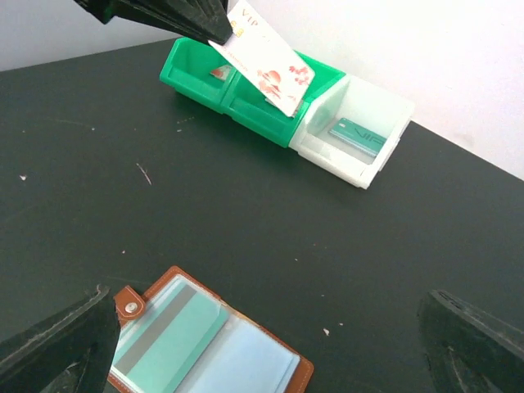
Query: Is moving up or moving down in the wrist cam view what aims the gripper at the white credit card at <255, 49>?
Result: For pointing at the white credit card at <255, 49>, the required shift in the wrist image is up.
Query: If I wanted my jaws lined up with the white credit card at <255, 49>, how far would I slide sideways (inches)?
Result: The off-center distance of the white credit card at <255, 49> from the gripper centerline is 0.3 inches left.
Query: What is the depth gap between the gripper fingertips and the white credit card at <255, 49>, along the approach direction only (inches)?
Result: The white credit card at <255, 49> lies ahead of the gripper tips, along the gripper axis, by 8.1 inches.
